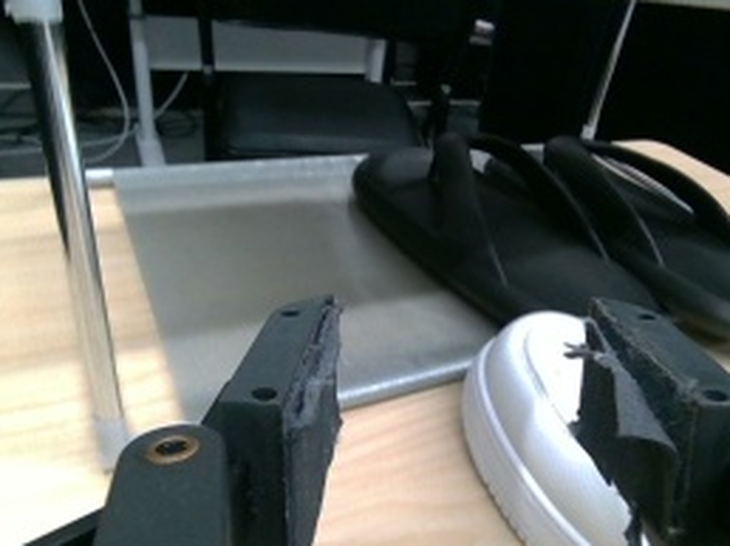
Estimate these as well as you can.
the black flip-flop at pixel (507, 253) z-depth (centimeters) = 37
